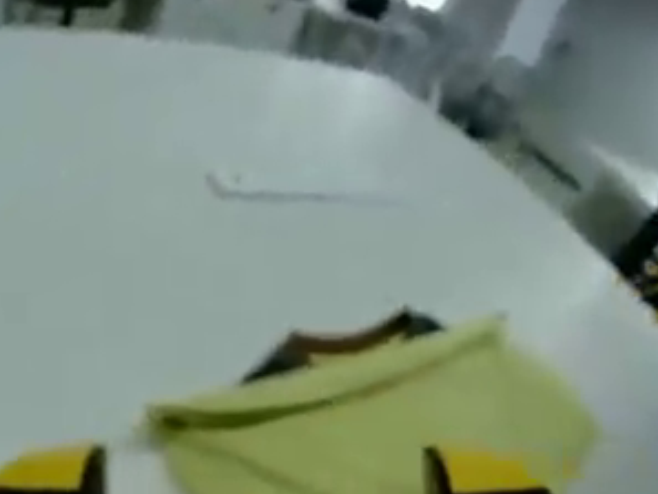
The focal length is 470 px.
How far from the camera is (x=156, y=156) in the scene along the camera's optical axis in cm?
50.9

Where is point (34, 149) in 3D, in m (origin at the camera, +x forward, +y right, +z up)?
(0.429, -0.314, 0.108)

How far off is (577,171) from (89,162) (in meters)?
5.232

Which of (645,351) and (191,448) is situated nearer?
(191,448)

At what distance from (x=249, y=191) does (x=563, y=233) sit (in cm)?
64.3

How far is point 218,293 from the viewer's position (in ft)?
1.238

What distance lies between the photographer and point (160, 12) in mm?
2013

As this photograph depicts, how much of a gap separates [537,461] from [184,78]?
748 mm

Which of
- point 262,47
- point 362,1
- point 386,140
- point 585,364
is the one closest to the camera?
point 585,364

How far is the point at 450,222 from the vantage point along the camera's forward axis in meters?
0.665

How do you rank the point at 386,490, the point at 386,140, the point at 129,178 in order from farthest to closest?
the point at 386,140, the point at 129,178, the point at 386,490

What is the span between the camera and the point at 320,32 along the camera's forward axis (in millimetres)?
3078

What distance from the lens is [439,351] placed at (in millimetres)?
410

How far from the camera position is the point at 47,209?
368 mm

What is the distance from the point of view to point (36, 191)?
379 millimetres

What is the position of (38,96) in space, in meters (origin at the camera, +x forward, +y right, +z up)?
(0.522, -0.382, 0.207)

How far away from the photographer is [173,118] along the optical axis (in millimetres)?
600

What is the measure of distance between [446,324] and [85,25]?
3209 mm

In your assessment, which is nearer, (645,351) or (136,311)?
(136,311)

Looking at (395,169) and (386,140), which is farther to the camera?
(386,140)

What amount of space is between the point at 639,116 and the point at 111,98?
5.079 m

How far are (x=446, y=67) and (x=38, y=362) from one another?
2.598 m

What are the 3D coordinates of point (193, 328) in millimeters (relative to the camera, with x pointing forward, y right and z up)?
(336, -99, -61)
